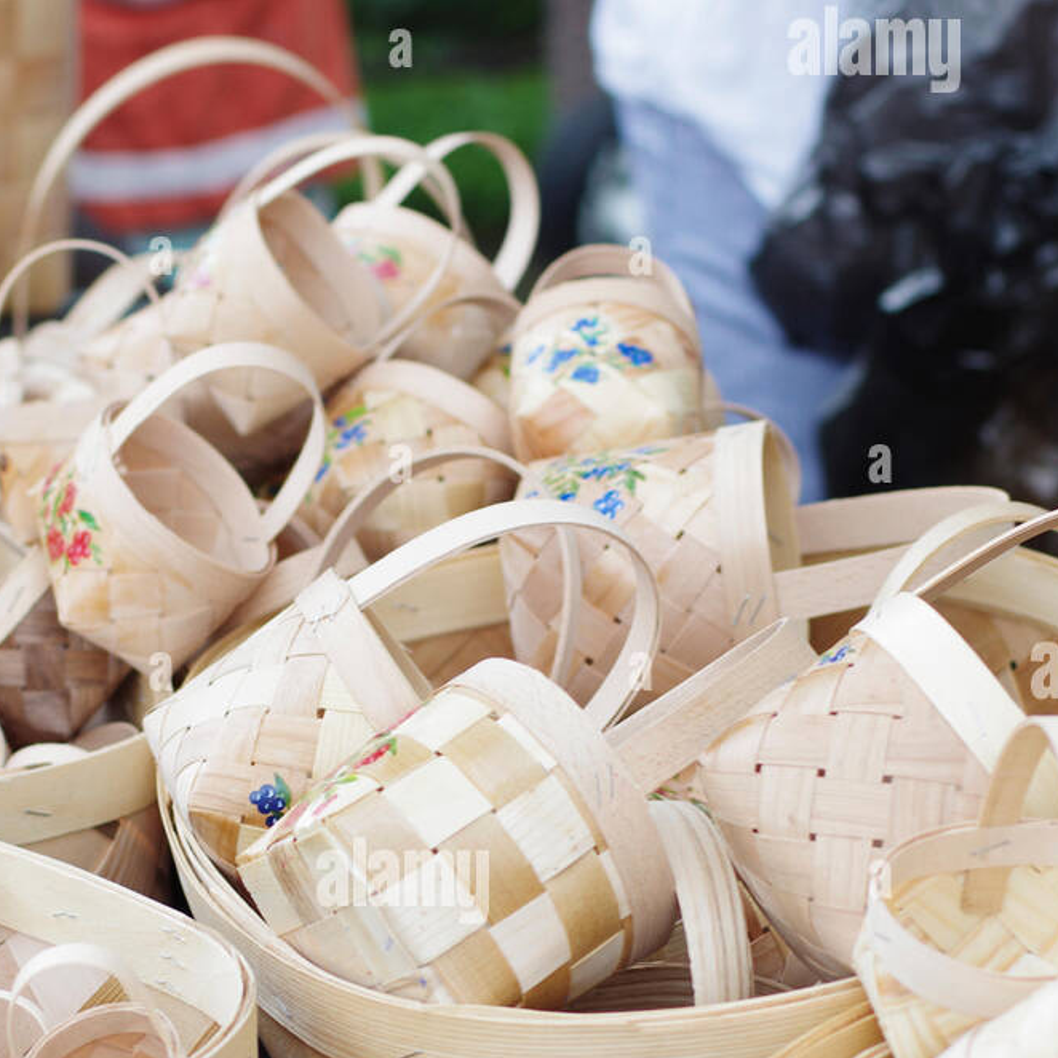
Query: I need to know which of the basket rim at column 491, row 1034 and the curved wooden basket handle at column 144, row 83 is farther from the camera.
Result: the curved wooden basket handle
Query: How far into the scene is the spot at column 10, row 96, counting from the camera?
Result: 197.0cm
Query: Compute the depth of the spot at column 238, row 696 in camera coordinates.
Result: 115.5cm
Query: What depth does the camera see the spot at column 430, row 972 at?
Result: 103.0cm
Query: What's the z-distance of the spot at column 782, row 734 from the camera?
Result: 104.2cm
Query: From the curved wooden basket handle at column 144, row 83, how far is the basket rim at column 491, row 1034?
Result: 70.0cm
